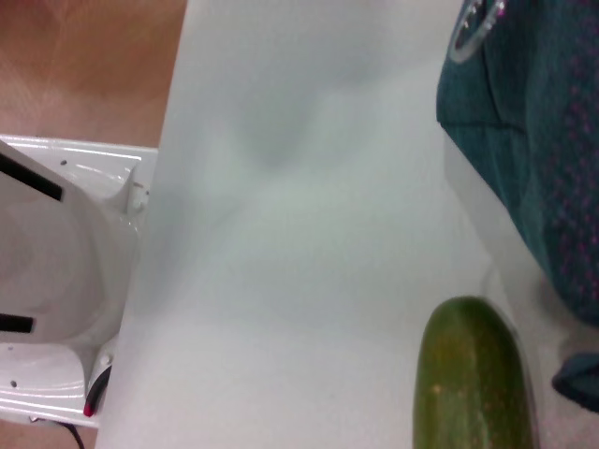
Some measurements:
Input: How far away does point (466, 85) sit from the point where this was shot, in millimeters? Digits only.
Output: 195
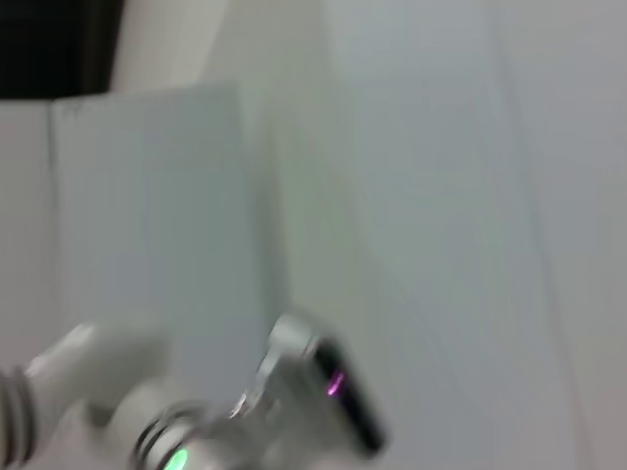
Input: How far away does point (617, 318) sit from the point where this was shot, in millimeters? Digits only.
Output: 601
